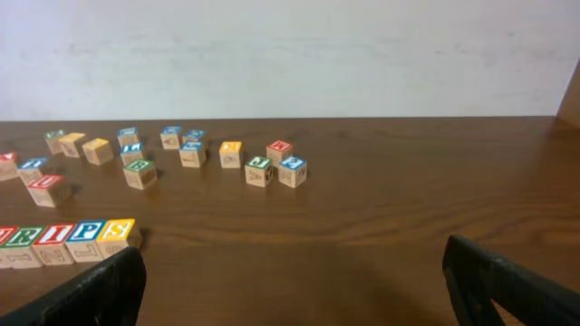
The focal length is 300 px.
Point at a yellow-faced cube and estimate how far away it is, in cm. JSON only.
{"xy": [230, 149], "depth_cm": 44.4}
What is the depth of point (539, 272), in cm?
28.4
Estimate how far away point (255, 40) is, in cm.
54.9
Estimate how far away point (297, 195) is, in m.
0.40
